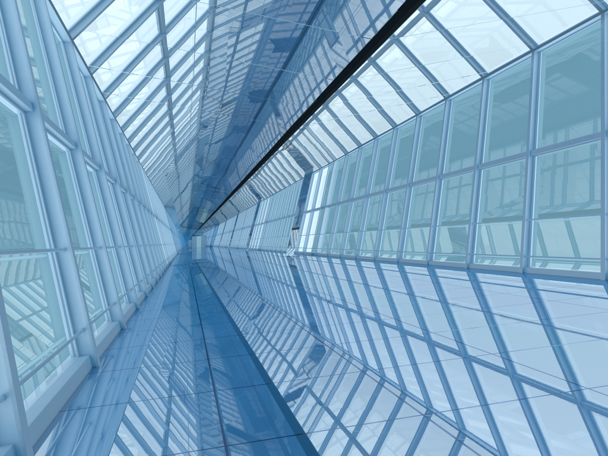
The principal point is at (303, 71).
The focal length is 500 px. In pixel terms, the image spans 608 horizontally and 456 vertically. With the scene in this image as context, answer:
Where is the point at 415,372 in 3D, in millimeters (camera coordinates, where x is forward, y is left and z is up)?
(3364, -749, -2015)

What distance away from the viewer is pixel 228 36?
7847mm

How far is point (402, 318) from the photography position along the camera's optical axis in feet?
17.8

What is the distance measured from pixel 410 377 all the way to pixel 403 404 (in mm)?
529

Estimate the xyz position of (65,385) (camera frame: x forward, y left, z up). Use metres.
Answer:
(3.29, 1.56, -2.06)

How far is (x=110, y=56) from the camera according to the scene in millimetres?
9480

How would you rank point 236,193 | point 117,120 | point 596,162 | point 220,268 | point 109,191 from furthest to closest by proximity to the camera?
point 596,162, point 236,193, point 220,268, point 117,120, point 109,191

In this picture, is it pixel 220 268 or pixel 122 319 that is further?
pixel 220 268

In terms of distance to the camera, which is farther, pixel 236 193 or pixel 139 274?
pixel 236 193

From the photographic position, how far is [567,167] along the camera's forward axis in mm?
42991

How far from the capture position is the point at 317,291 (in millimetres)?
8519

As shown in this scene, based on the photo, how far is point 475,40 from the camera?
28.8ft

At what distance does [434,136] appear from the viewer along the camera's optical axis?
39256 mm

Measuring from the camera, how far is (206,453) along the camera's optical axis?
7.55 feet

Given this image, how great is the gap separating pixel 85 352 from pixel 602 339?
13.6ft

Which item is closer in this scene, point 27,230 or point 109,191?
point 109,191

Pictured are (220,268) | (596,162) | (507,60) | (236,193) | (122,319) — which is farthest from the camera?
(596,162)

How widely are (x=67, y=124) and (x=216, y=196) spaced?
2736 cm

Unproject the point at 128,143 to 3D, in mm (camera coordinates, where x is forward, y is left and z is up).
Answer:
(17909, 6251, -2566)

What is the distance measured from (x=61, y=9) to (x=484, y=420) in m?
7.45

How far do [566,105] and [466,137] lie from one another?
12386 millimetres

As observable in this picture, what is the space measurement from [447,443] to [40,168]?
386cm

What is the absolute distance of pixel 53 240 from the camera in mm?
4351
